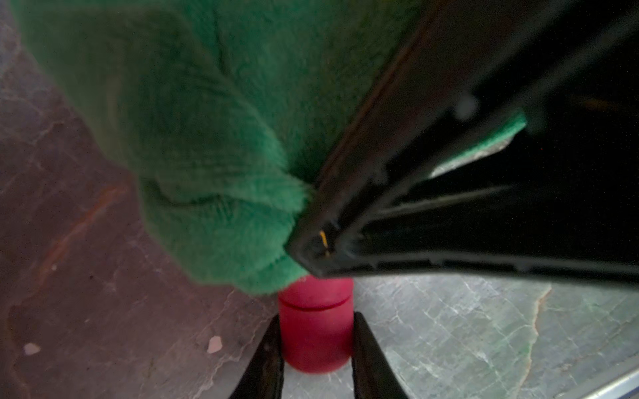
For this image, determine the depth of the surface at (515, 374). 4.5in.
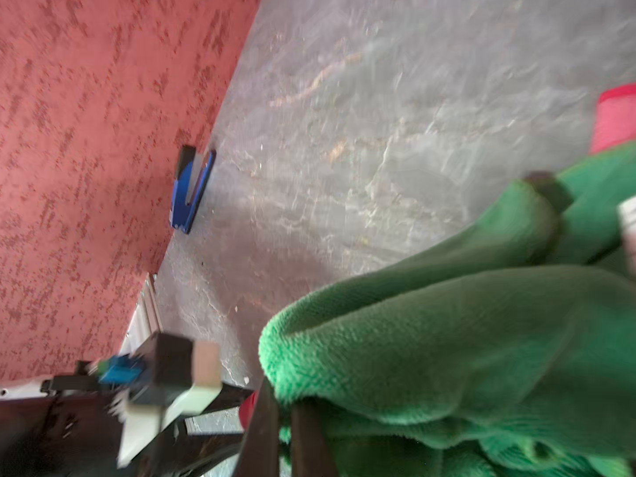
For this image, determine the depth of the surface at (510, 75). 7.9in.
